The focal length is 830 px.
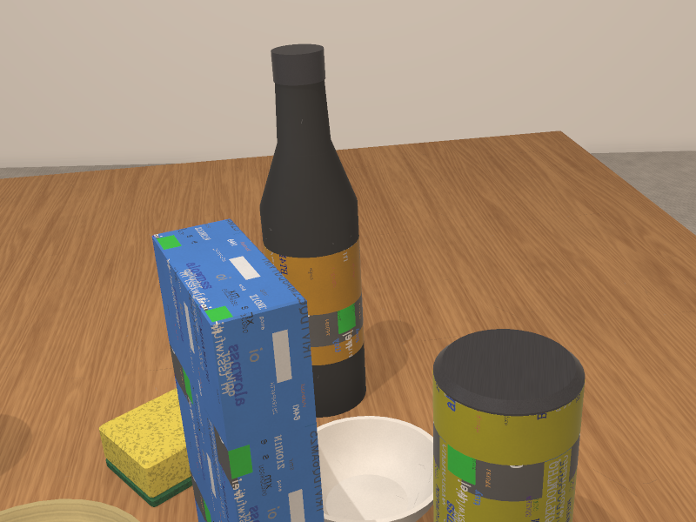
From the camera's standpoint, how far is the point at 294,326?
30.6 cm

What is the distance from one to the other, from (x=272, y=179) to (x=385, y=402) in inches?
6.70

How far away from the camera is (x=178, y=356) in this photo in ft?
1.220

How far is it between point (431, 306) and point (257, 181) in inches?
14.20

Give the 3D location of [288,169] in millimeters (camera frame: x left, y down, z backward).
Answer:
(34, -53, -477)

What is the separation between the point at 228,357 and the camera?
11.74 inches

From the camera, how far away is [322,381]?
52.6 centimetres

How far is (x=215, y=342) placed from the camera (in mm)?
294

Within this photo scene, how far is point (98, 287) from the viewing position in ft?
2.379

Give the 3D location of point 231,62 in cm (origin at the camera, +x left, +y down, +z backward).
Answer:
(39.9, -68.3, -283.6)

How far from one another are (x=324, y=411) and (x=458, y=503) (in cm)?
17.9

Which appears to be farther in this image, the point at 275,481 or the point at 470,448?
the point at 470,448

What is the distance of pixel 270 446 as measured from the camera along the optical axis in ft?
1.055

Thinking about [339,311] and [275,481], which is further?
[339,311]

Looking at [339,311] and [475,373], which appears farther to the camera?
[339,311]

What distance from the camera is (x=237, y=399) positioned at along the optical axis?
0.307m

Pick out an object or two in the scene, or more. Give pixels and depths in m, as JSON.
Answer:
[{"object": "bottle", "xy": [316, 228], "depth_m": 0.481}]

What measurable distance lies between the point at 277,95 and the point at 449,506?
243mm
